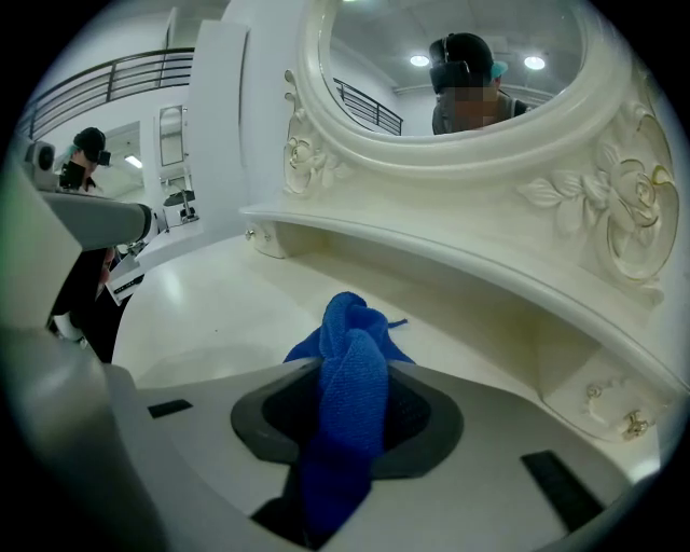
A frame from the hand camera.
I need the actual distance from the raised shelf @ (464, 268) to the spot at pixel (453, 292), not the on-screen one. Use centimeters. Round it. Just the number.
13
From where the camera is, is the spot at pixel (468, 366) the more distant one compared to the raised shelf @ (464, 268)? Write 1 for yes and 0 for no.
1
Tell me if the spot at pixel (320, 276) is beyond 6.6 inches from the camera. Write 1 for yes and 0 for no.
1
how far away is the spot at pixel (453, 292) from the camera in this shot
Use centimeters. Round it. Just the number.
19
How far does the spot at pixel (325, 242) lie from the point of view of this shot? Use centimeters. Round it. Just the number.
33
